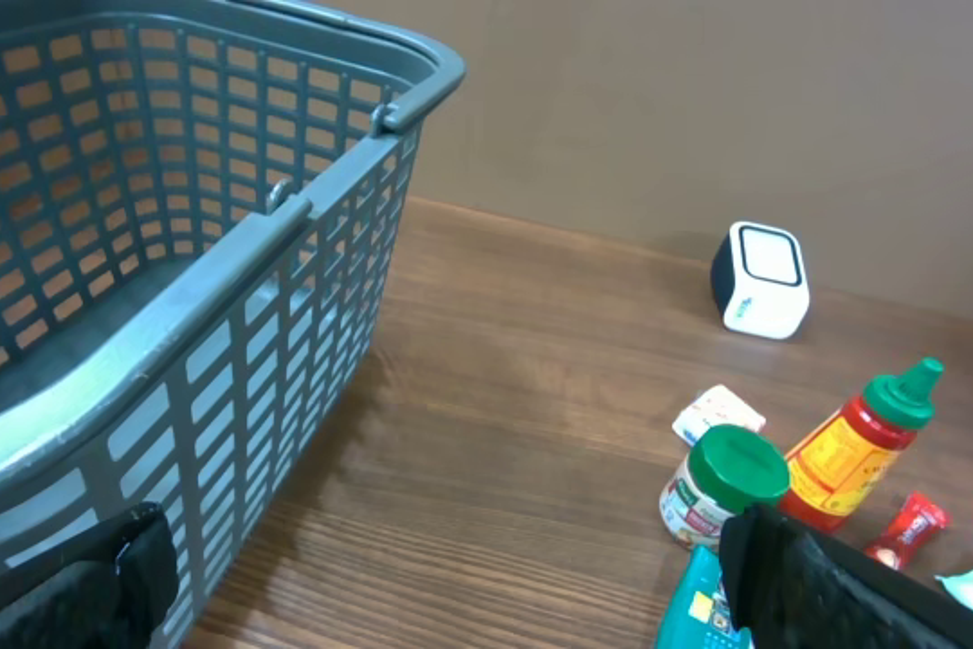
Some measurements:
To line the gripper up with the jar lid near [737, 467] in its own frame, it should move 20.1 centimeters right and 20.2 centimeters down.
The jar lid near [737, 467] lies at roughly 41.7 centimeters from the camera.
